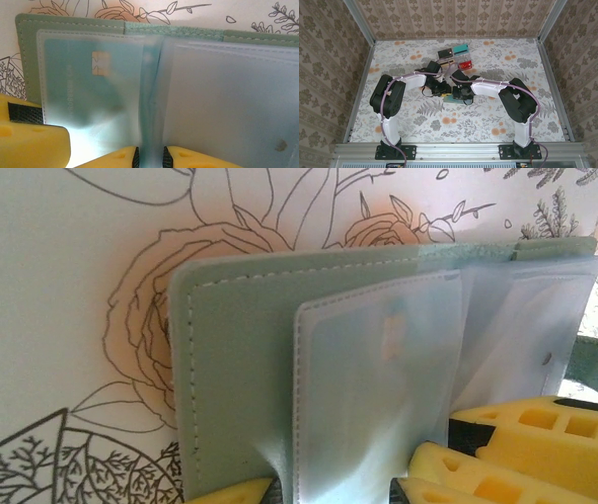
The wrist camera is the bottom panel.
Q1. What vertical correction in the tool frame aligns the tool tip with the card holder at (234, 361)?
Options: down: 0.04m | up: 0.04m
A1. up: 0.04m

Q2. Should the hand be moved left or right to match up with the card holder at (234, 361)?
Options: left | right
A2. left

